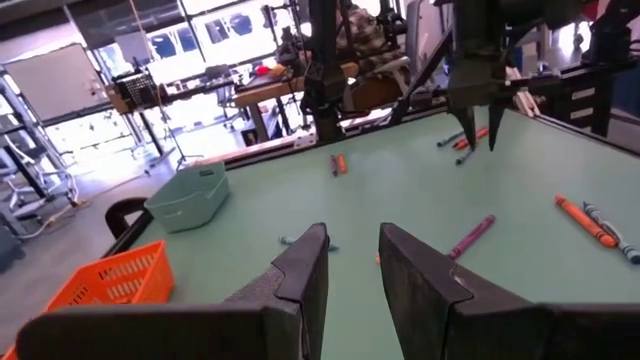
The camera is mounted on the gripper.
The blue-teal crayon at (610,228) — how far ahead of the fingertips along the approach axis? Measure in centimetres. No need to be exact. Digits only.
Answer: 18
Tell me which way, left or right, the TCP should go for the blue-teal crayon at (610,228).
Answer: right
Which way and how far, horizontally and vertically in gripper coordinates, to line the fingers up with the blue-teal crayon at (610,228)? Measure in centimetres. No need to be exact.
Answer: 27 to the right / 9 down
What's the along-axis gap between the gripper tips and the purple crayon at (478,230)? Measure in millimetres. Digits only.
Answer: 224
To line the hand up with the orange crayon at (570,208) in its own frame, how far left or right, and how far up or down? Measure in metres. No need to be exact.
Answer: 0.25 to the right / 0.09 down
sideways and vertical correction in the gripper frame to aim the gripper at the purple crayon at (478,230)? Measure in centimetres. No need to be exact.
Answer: 16 to the right / 12 down
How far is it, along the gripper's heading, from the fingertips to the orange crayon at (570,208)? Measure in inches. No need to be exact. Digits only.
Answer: 9
